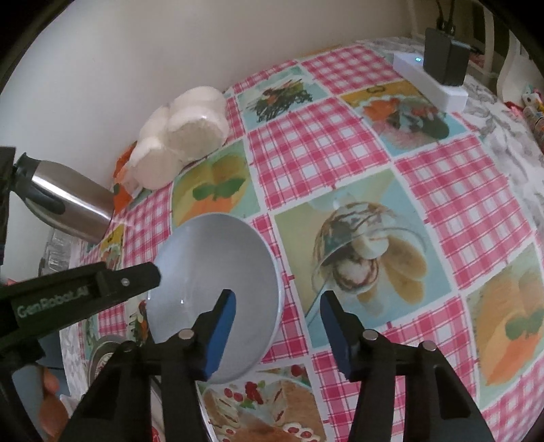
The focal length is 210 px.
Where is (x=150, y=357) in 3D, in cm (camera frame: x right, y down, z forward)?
(-5.3, 5.0, 6.6)

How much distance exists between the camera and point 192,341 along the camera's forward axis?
72 mm

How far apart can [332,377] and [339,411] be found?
0.033 meters

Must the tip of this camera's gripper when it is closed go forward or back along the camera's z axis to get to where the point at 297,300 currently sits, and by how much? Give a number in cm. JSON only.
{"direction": "forward", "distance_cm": 2.5}

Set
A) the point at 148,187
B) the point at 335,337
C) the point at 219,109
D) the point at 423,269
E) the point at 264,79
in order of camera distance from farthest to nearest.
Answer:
the point at 264,79
the point at 148,187
the point at 219,109
the point at 423,269
the point at 335,337

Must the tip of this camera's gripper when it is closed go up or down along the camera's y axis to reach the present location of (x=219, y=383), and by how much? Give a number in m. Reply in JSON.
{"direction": "down", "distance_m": 0.049}

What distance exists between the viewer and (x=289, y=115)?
22.1 centimetres

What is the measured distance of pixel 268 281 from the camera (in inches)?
4.88

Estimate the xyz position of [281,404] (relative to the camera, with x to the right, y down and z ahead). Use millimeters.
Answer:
(4, 133, 129)

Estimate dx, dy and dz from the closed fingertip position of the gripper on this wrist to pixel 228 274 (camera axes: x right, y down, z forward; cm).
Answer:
(-3.6, -1.1, 2.0)

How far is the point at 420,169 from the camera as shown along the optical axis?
0.476ft

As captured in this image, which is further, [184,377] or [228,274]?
[228,274]

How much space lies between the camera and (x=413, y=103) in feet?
0.539

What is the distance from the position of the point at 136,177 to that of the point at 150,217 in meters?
0.061

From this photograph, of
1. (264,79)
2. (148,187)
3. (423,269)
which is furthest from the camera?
(264,79)

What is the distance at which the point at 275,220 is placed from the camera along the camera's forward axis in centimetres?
18.1

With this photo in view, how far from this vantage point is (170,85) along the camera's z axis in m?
0.287

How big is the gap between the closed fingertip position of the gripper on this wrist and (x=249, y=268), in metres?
0.027

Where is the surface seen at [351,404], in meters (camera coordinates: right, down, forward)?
(0.056, 0.123, 0.112)

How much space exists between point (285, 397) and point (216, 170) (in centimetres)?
24.2

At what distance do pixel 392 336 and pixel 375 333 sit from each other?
0.230 ft

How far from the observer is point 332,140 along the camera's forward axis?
0.607 feet

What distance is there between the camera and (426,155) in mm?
146

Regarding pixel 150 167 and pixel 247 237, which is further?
pixel 150 167

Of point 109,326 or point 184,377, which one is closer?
point 184,377

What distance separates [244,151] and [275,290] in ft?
0.576

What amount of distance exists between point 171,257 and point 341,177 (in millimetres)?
158
